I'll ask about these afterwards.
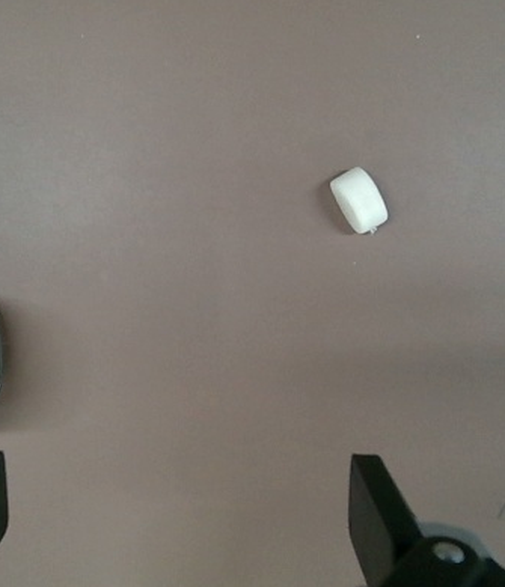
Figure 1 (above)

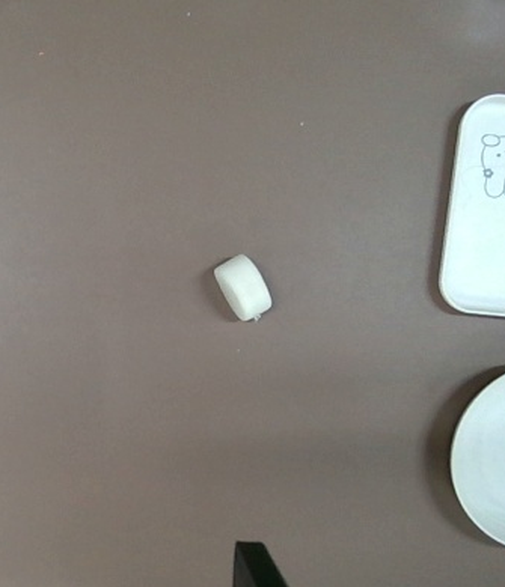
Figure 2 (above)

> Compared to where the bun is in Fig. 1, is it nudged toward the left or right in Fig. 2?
Left
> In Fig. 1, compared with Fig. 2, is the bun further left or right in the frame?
Right
